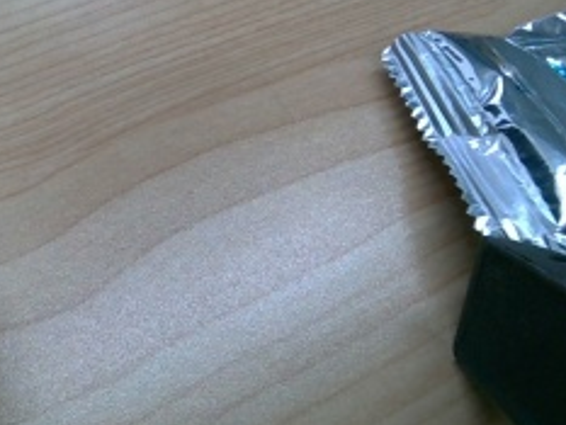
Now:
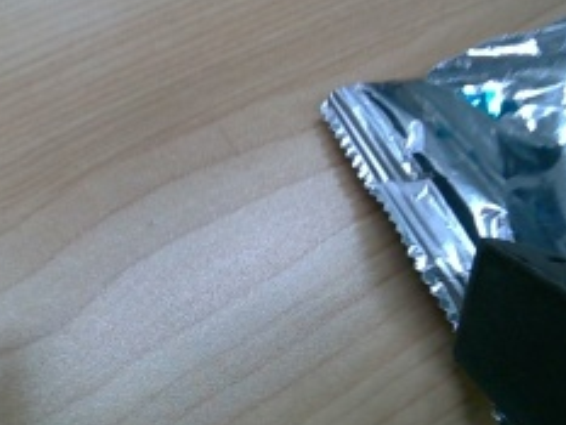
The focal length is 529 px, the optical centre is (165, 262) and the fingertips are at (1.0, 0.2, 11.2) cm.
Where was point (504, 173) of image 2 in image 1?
out of view
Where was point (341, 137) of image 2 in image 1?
[402, 85]
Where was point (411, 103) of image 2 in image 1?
[489, 57]
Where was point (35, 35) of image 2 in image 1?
out of view
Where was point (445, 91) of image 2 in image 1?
[528, 55]
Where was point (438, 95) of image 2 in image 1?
[520, 57]
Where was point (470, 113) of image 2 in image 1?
[556, 81]
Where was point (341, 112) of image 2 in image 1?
[405, 59]
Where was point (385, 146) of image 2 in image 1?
[452, 97]
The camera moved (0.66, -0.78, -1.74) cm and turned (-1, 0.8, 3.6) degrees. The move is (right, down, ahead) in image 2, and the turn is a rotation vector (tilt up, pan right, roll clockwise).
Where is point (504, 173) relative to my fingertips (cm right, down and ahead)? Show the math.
Match in image 1: out of view, so can't triangulate
Depth by eye ≈ 12.5 cm
Right of the camera = (x - centre x) × depth / focal length = (504 - 165) × 12.5 / 529 = 8.0 cm
Down from the camera = (y - centre y) × depth / focal length = (173 - 262) × 12.5 / 529 = -2.1 cm
From the fingertips = (right, down, depth) - fingertips = (8.0, -2.1, 12.5) - (1.0, 0.2, 11.2) = (7.0, -2.3, 1.3) cm
If I closed now, would that point be between the fingertips? no
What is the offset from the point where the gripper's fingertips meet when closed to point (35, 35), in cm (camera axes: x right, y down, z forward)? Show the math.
Match in image 1: out of view, so can't triangulate
Depth by eye ≈ 15.2 cm
Right of the camera = (x - centre x) × depth / focal length = (35 - 165) × 15.2 / 529 = -3.7 cm
Down from the camera = (y - centre y) × depth / focal length = (35 - 262) × 15.2 / 529 = -6.5 cm
From the fingertips = (right, down, depth) - fingertips = (-3.7, -6.5, 15.2) - (1.0, 0.2, 11.2) = (-4.7, -6.7, 4.0) cm
If I closed now, would that point be between the fingertips? no
